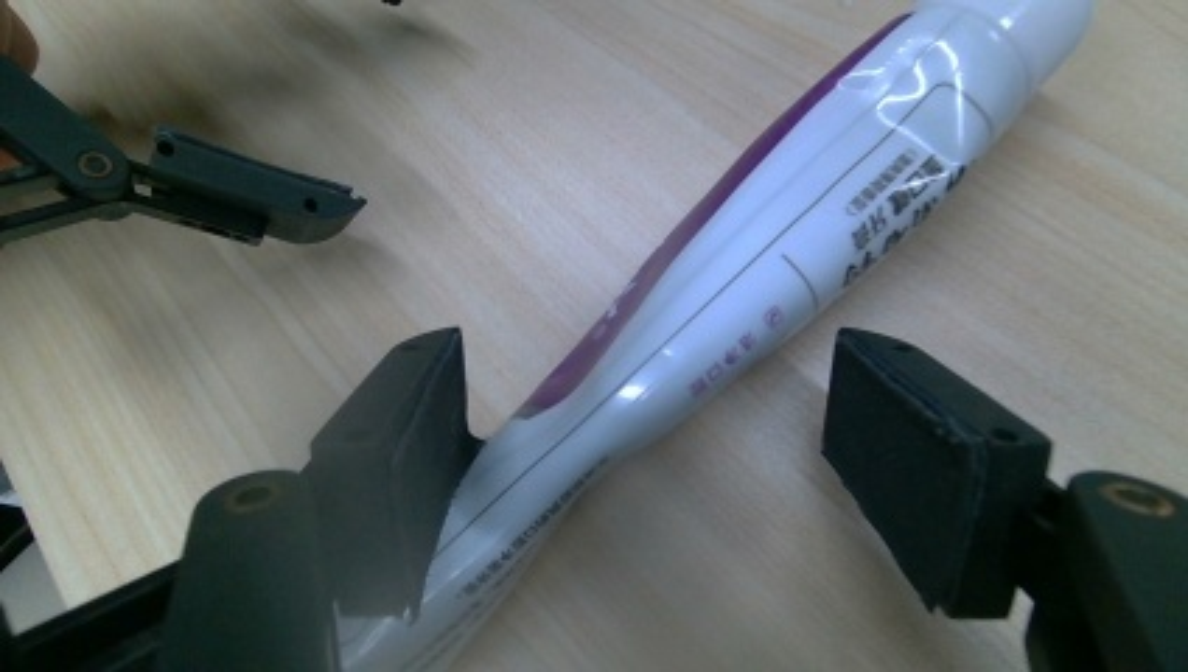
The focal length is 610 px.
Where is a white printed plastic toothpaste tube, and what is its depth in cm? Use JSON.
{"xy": [858, 161], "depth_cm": 10.1}
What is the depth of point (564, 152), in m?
0.148
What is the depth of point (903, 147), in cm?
10.1
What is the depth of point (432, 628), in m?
0.085
